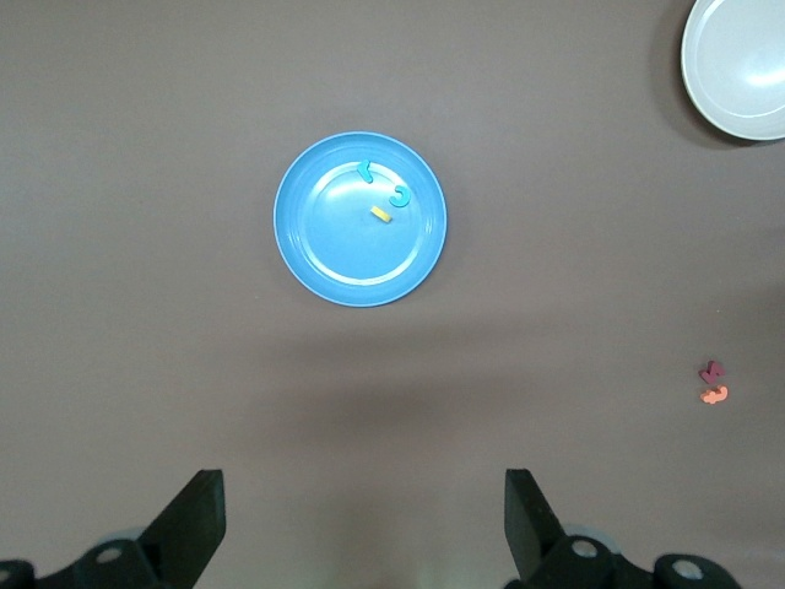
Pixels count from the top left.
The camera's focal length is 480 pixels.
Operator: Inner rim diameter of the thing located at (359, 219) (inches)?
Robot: about 7.3 in
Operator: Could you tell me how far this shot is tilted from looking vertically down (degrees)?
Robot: about 9°
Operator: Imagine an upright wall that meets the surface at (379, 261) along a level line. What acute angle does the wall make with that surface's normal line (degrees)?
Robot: about 2°
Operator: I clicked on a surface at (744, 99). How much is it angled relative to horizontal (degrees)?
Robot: about 1°
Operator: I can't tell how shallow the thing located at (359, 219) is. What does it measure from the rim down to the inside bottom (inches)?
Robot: about 0.6 in
